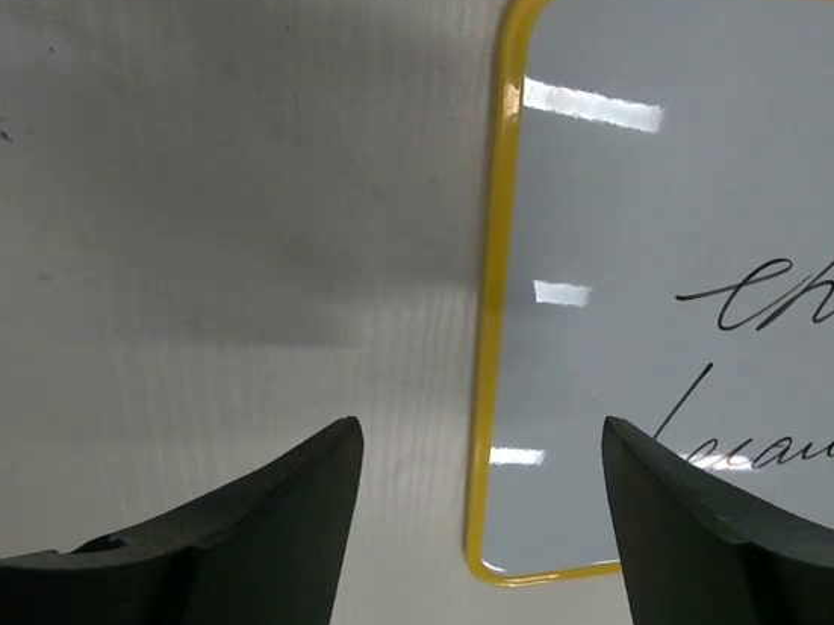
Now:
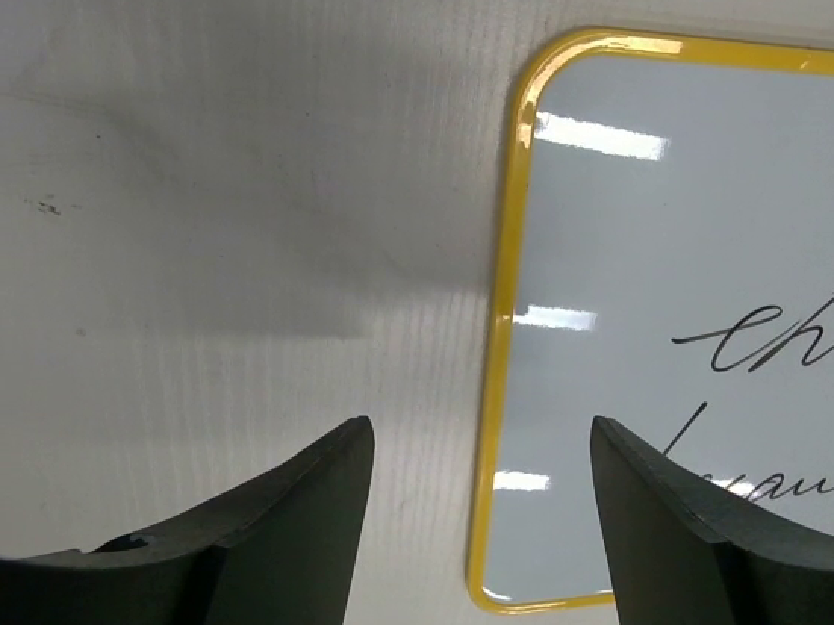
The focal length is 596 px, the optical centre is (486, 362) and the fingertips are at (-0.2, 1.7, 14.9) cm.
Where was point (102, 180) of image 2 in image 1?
[58, 104]
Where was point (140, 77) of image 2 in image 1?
out of view
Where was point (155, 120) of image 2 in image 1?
[115, 33]
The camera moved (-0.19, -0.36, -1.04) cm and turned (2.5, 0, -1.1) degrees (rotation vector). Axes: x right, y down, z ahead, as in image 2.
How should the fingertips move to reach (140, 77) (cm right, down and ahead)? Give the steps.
Match in image 1: out of view, so can't triangulate
Estimated depth: about 13.2 cm
Right of the camera: about -7.8 cm
Down from the camera: about -6.4 cm
From the fingertips = (right, down, depth) - fingertips = (-7.8, -6.4, 13.2) - (-0.2, 1.7, 14.9) = (-7.6, -8.1, -1.7) cm
Between the fingers? no
